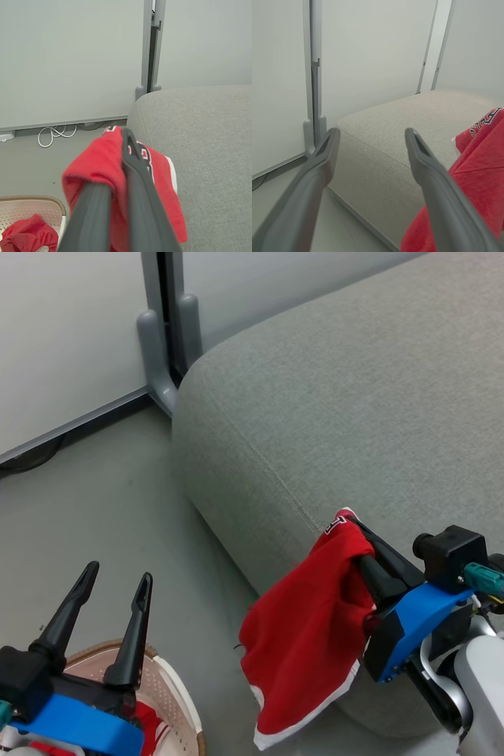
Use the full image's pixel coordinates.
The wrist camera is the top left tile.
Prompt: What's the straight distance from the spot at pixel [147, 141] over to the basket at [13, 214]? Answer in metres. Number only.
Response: 0.447

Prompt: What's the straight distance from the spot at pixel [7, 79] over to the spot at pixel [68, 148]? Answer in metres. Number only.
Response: 0.391

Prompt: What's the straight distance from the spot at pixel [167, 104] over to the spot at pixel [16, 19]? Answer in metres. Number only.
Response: 0.589

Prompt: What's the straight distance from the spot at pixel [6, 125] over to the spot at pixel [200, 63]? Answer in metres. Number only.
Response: 0.954

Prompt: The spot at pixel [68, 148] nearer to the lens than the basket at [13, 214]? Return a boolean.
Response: False

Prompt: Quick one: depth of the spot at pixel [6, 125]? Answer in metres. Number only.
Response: 0.813

